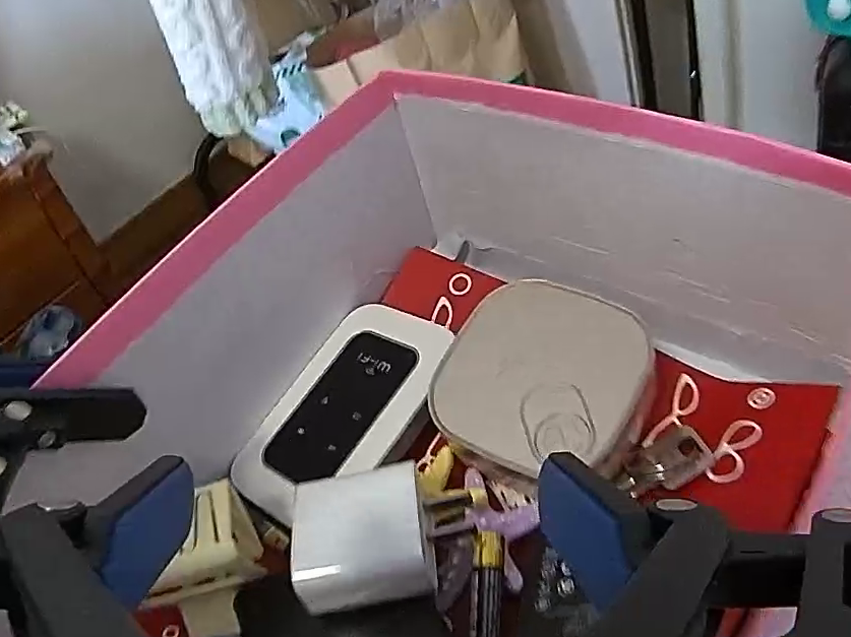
Imagine someone sliding the pink box at pixel (658, 135) over to the white charger cube at pixel (363, 547). Right or left, in the image? Answer: Left.
The direction from the pink box at pixel (658, 135) to the white charger cube at pixel (363, 547) in the image: down or up? Answer: Down.
Given a maximum jaw aperture of 0.027 metres, is the white charger cube at pixel (363, 547) narrow enough to be grasped between the jaws? Answer: No.
